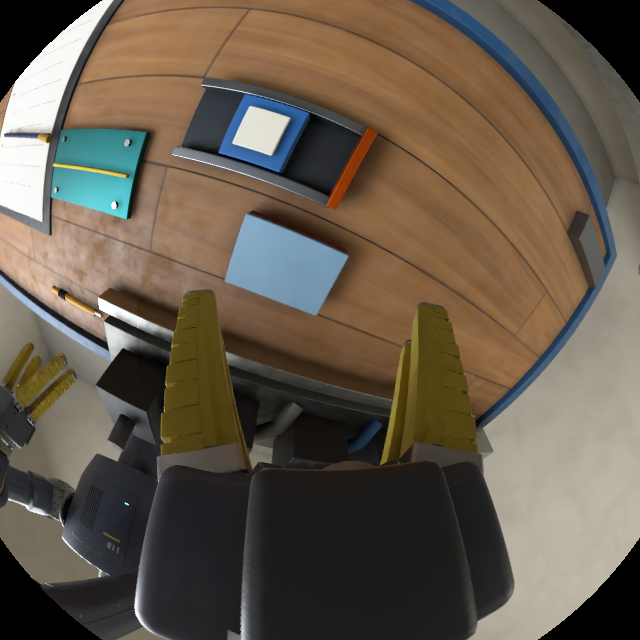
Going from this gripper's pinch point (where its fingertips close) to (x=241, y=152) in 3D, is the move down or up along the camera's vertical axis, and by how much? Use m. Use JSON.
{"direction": "up", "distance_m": 0.190}

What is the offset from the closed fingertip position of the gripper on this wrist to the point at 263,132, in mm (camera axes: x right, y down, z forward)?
(-58, -203, 42)

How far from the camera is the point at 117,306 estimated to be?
30.4cm

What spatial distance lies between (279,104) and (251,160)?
75 millimetres

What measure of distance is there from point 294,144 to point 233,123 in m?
0.077

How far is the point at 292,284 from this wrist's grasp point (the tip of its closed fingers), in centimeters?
17.1

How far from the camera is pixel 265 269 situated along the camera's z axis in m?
0.293

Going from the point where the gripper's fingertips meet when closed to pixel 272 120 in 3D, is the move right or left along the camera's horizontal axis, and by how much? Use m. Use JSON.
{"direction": "left", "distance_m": 0.048}

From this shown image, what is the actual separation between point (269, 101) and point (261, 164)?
0.079 metres

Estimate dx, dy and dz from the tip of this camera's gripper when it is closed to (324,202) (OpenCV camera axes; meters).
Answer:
(0.008, -0.141, 0.106)

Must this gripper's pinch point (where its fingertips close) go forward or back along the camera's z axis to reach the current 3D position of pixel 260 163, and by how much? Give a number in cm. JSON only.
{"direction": "forward", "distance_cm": 6.7}

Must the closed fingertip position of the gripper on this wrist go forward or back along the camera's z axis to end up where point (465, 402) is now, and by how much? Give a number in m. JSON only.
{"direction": "back", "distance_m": 0.076}

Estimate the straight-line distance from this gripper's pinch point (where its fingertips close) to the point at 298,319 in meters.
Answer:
0.234

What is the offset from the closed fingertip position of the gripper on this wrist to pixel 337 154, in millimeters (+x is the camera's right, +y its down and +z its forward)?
(24, -203, 87)

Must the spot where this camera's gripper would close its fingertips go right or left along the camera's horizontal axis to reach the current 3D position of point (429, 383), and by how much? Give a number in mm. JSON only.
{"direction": "right", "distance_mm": 44}

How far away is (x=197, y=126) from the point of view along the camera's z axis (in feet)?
0.642

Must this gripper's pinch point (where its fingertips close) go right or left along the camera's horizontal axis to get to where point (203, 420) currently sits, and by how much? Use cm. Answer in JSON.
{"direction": "left", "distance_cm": 3.2}

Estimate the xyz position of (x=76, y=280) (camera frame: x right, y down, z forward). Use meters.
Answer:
(-0.530, -0.086, 0.303)

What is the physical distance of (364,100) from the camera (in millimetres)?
198

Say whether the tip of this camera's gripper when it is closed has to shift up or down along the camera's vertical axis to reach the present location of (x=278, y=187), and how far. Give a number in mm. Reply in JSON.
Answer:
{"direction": "up", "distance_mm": 173}
